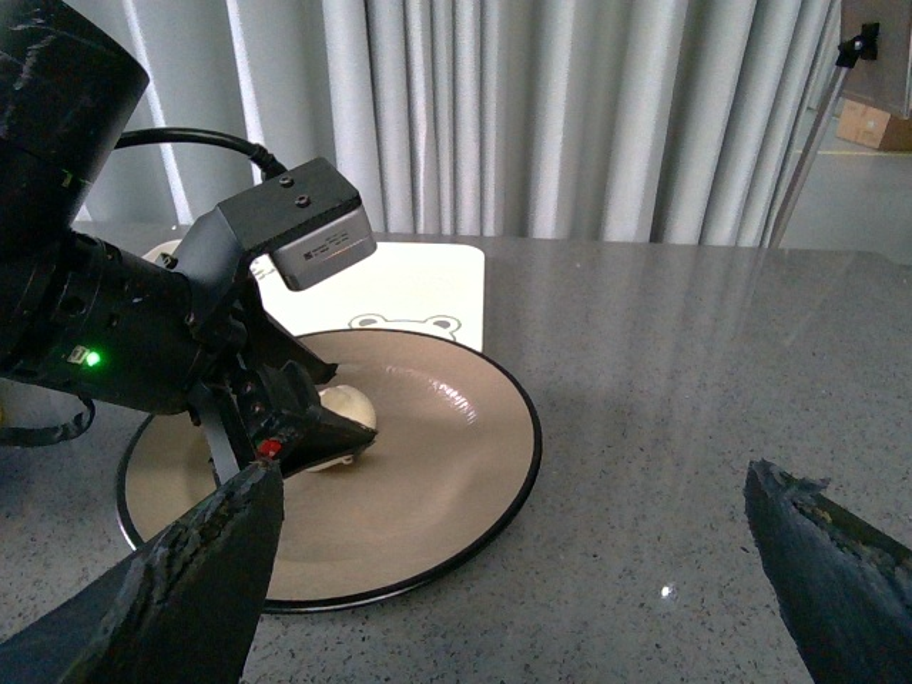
[INFO] tool-frame planar fingertip move to the plate near (429, 499): 23 mm to the left, 148 mm down
[INFO] fingers to the plate near (429, 499) forward along the approach axis: 143 mm
